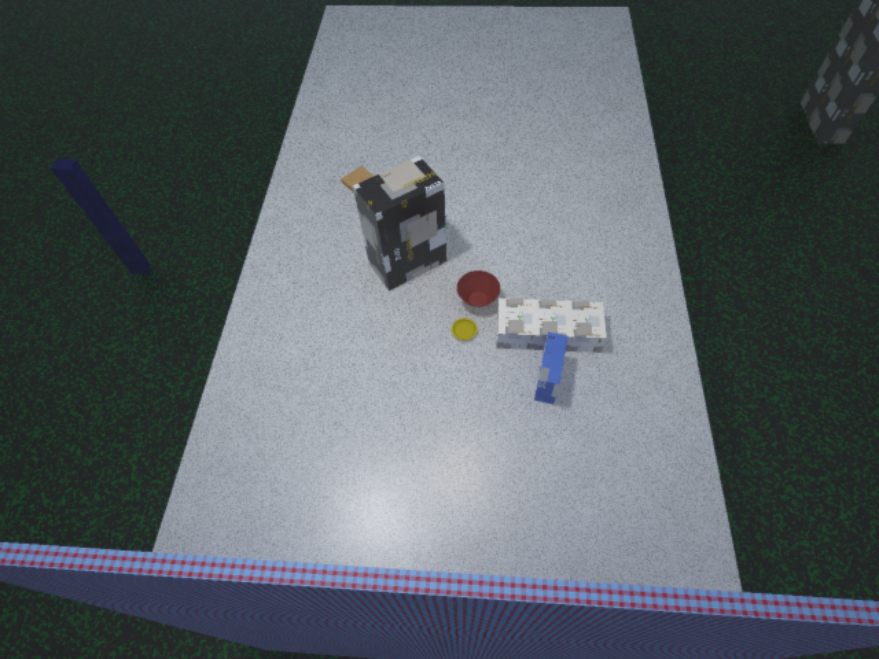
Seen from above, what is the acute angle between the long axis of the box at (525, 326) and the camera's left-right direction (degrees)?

4°

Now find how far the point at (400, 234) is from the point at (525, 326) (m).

0.293 metres

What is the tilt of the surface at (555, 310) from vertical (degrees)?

90°

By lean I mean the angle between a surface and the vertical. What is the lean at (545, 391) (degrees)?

0°

